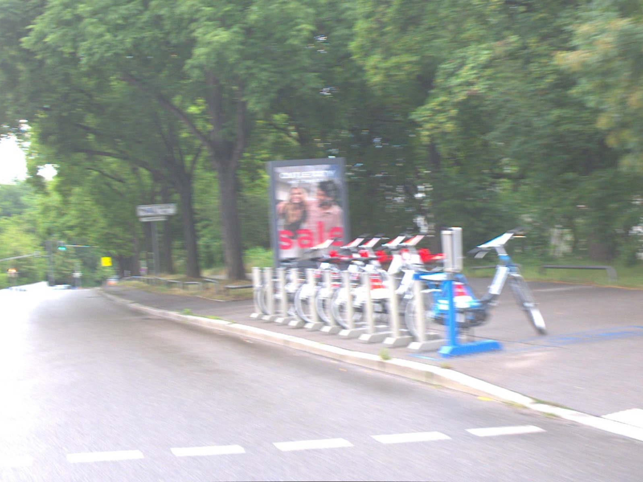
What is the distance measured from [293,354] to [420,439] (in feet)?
22.5

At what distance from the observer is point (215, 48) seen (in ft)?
78.8

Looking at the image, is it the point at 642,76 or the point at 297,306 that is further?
the point at 297,306

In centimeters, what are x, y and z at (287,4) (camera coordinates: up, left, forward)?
(409, 58, 2395)

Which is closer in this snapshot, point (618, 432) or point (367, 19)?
point (618, 432)

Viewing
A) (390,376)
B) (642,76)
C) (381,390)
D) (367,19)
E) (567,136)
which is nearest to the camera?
(381,390)

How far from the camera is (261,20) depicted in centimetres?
2398

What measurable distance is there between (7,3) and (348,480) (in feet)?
72.7

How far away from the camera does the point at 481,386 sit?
11705 mm

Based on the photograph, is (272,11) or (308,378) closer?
(308,378)

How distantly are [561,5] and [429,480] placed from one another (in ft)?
51.4

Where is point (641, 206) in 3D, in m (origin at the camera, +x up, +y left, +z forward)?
(0.56, -5.17, 22.22)

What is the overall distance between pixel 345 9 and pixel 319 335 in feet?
35.3

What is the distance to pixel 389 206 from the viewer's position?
146ft

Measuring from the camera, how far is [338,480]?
323 inches

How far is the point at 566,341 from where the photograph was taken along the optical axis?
14.1 metres

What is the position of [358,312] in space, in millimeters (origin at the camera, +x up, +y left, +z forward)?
(-837, -431, 16231)

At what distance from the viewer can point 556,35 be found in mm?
21260

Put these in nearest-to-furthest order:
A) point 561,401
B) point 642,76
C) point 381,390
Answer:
point 561,401 < point 381,390 < point 642,76

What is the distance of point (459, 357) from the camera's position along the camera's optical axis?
13.2 metres

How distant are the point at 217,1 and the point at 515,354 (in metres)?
12.6

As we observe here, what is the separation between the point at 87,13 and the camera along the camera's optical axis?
1009 inches

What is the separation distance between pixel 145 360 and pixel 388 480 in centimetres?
875
